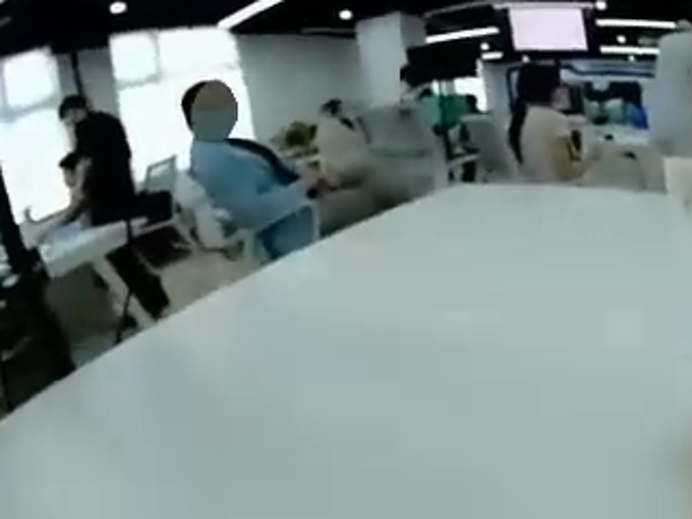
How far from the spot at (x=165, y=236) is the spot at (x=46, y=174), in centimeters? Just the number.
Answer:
255.2
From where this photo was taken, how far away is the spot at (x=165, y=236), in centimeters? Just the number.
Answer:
213.1
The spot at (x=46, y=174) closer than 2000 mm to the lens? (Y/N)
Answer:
N.
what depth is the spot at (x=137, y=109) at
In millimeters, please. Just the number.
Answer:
4257
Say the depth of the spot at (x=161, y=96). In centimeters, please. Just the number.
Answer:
445.1
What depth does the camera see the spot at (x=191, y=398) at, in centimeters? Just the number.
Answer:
28.1
